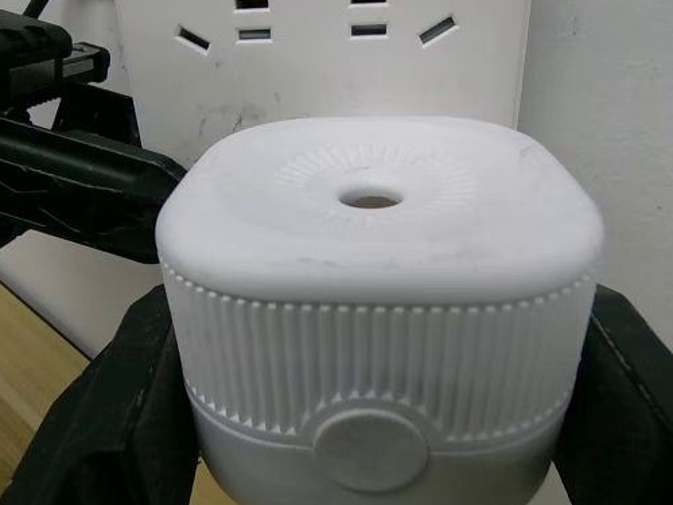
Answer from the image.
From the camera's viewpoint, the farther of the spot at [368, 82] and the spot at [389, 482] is the spot at [368, 82].
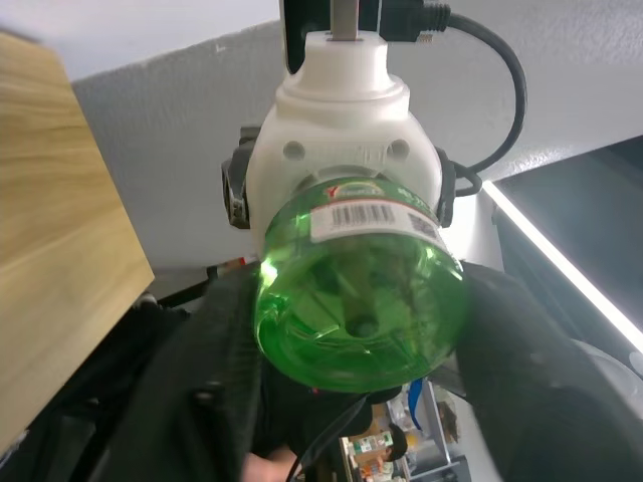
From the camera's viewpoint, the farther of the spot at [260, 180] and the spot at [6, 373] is the spot at [6, 373].
